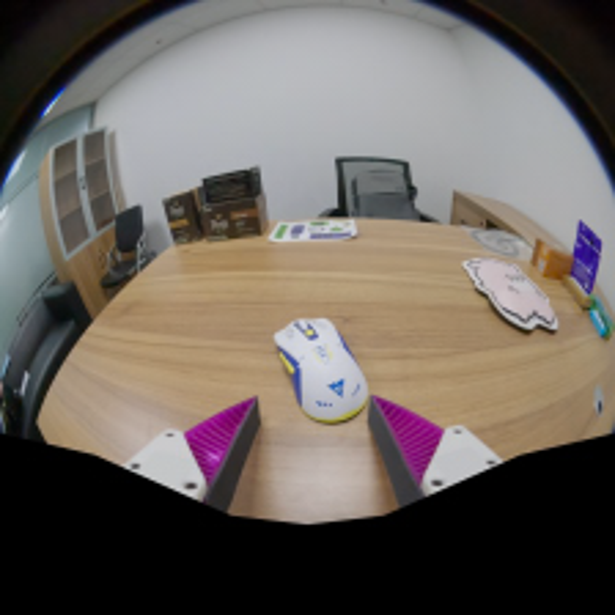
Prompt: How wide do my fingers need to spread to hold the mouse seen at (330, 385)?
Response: I'd say 2.2 inches.

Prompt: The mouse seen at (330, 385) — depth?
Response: Approximately 7.5 inches.

